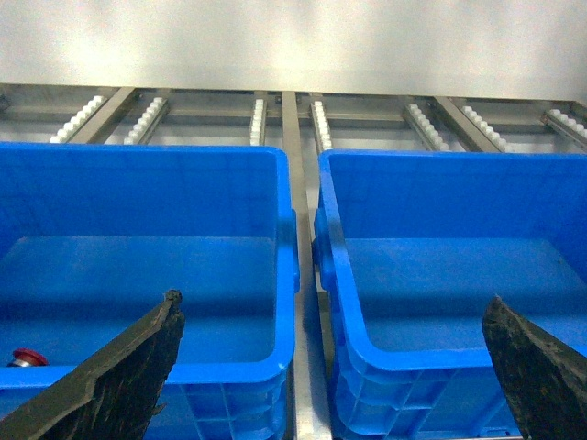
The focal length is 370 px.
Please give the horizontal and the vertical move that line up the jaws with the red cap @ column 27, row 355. Left by 0.307 m; down by 0.251 m
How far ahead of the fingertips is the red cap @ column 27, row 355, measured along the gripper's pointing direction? 0.196 m
